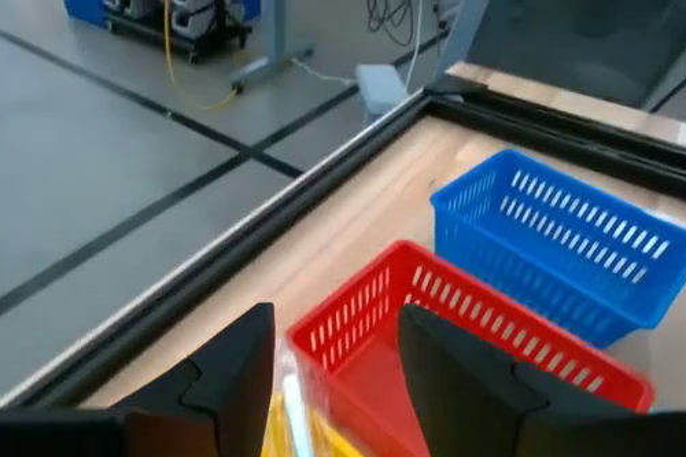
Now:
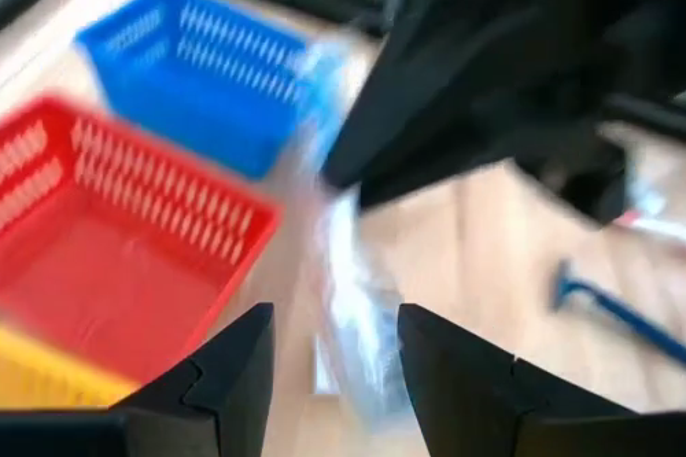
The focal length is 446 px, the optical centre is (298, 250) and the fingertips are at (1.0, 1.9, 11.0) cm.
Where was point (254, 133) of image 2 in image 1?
[592, 301]
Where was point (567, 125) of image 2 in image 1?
out of view
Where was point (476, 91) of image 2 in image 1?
out of view
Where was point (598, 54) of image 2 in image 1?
out of view
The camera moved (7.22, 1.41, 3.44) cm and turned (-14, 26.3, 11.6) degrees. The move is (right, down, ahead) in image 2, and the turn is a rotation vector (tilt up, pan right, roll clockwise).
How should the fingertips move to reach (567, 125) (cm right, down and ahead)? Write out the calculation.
In image 1: out of view, so can't triangulate
Depth: about 13.6 cm
Right of the camera = (x - centre x) * depth / focal length = (567 - 298) * 13.6 / 446 = 8.2 cm
Down from the camera = (y - centre y) * depth / focal length = (125 - 250) * 13.6 / 446 = -3.8 cm
Offset = (right, down, depth) - fingertips = (8.2, -3.8, 13.6) - (1.0, 1.9, 11.0) = (7.2, -5.7, 2.6) cm
Is that point where the fingertips would close? no
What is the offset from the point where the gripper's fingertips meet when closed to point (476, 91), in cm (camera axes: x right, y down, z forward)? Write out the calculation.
In image 1: out of view, so can't triangulate
Depth: about 12.6 cm
Right of the camera = (x - centre x) * depth / focal length = (476 - 298) * 12.6 / 446 = 5.0 cm
Down from the camera = (y - centre y) * depth / focal length = (91 - 250) * 12.6 / 446 = -4.5 cm
Offset = (right, down, depth) - fingertips = (5.0, -4.5, 12.6) - (1.0, 1.9, 11.0) = (4.0, -6.4, 1.6) cm
Is that point where the fingertips would close? no
